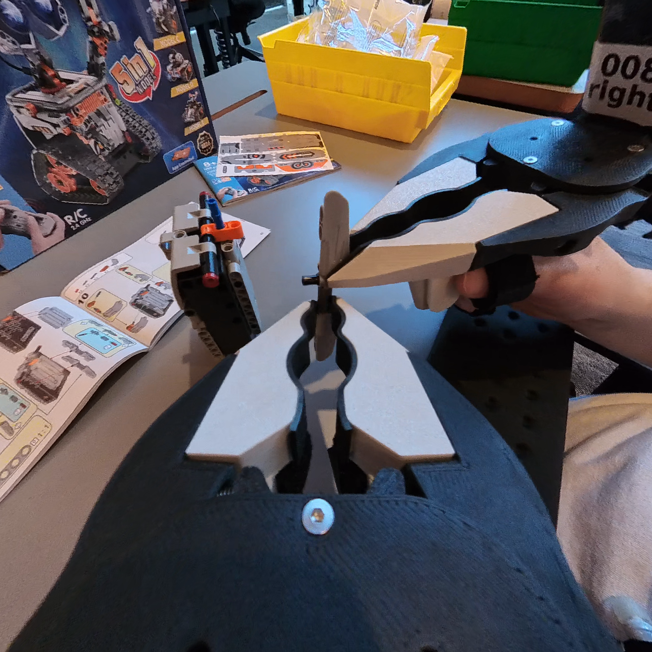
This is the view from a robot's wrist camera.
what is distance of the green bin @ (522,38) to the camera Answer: About 0.498 meters from the camera.
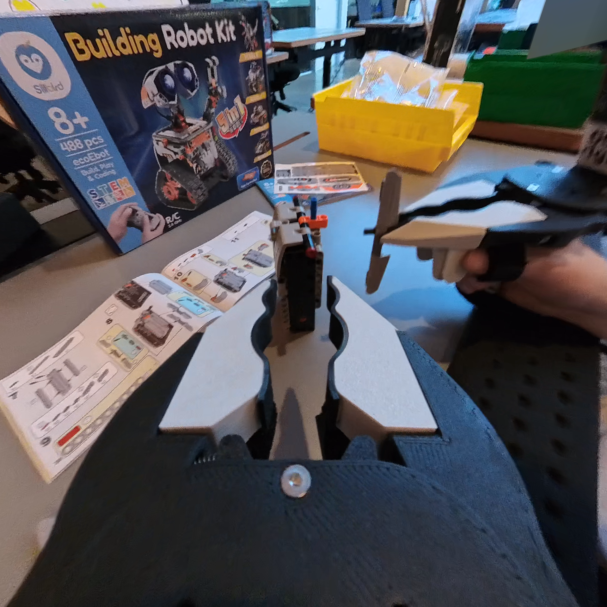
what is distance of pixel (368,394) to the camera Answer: About 0.071 meters from the camera.
